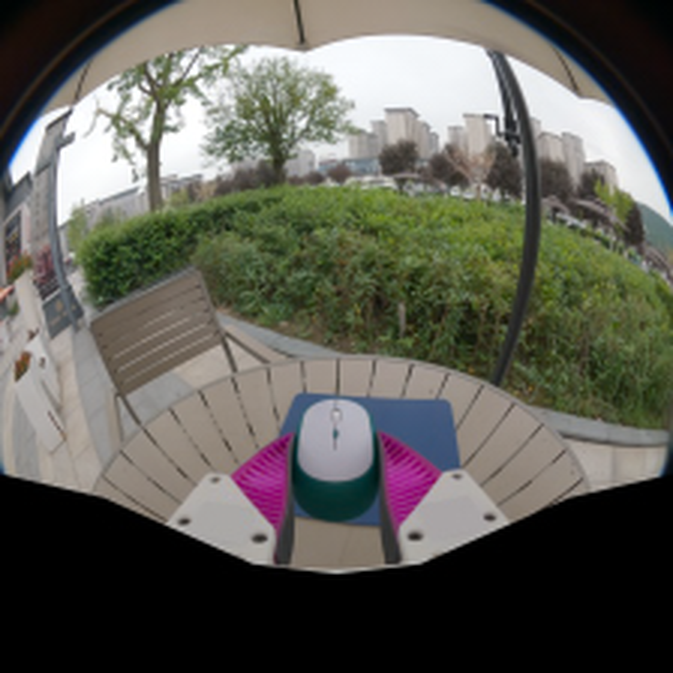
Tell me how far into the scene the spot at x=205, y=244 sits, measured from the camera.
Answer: 230.3 centimeters
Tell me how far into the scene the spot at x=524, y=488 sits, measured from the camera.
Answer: 23.2 centimeters
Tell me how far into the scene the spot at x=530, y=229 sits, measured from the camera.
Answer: 50.0 centimeters
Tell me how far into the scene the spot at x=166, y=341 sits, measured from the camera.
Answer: 75.8 centimeters
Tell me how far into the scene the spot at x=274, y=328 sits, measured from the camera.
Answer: 218.1 centimeters
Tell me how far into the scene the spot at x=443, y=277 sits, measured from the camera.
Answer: 132.7 centimeters
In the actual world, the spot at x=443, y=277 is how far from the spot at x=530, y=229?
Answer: 83.1 centimeters
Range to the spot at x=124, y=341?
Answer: 65.8 centimeters
